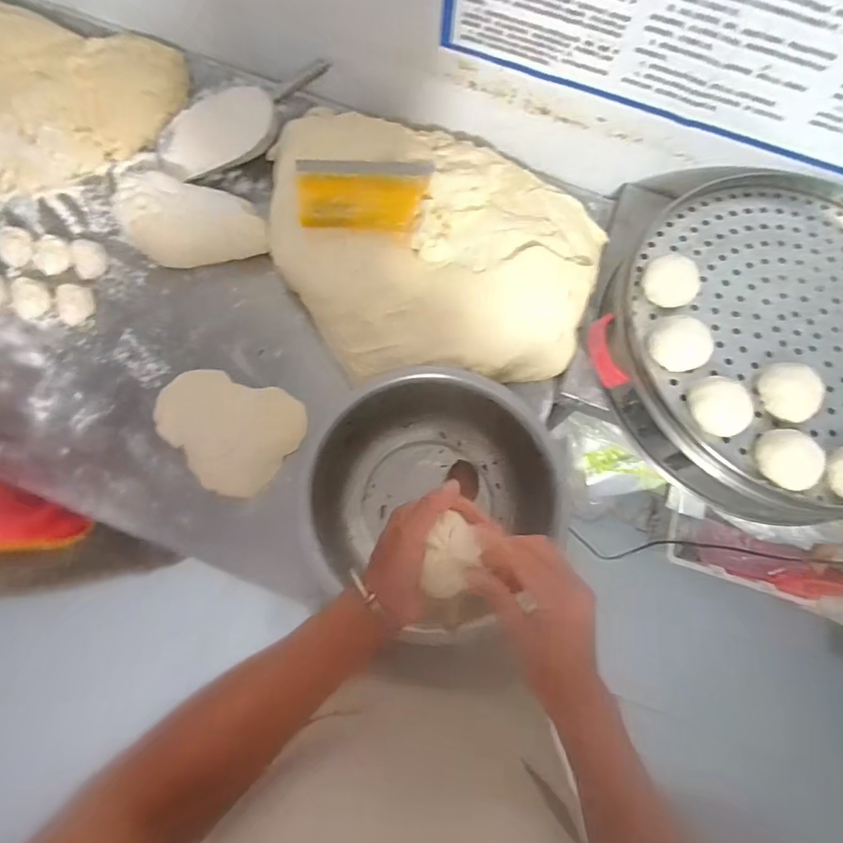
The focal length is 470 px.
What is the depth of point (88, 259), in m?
0.70
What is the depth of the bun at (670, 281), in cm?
62.6
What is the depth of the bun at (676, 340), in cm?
60.1
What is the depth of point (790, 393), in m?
0.57
